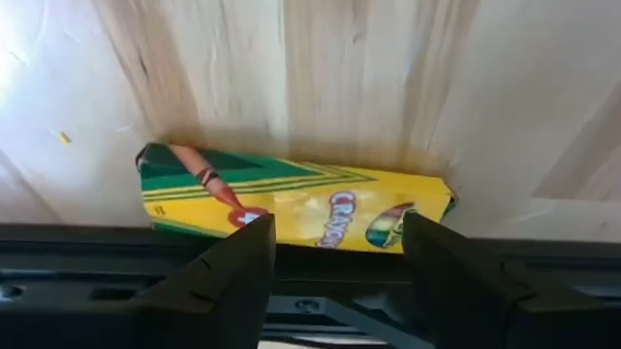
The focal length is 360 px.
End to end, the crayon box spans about 9.8 cm.
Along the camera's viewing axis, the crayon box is 11.3 cm out.
